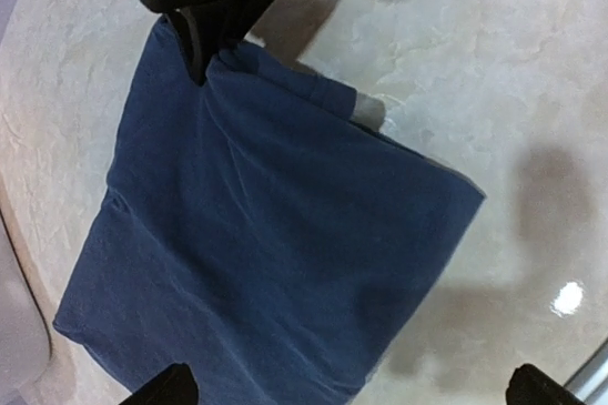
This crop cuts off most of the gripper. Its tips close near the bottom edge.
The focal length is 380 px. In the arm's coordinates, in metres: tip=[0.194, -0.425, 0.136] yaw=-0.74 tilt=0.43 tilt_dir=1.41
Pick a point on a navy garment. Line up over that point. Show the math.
Navy garment: pixel (267, 241)
Where the gripper would land: (400, 281)
Error right in the picture ~ -0.073 m
Error up in the picture ~ 0.020 m
Picture right, in the arm's axes = (cos(yaw), sin(yaw)) = (cos(-0.74), sin(-0.74)) = (0.738, -0.674)
Picture up, in the arm's axes = (-sin(yaw), cos(yaw)) = (0.674, 0.738)
Move = error right * picture right + error up * picture up = -0.073 * (0.738, -0.674) + 0.020 * (0.674, 0.738) = (-0.040, 0.064) m
Target = tip + move = (0.194, -0.425) + (-0.040, 0.064) = (0.154, -0.361) m
Length of the move = sqrt((-0.040)**2 + 0.064**2) = 0.075 m
Already lined up (within 0.02 m)? 0.075 >= 0.02, so no
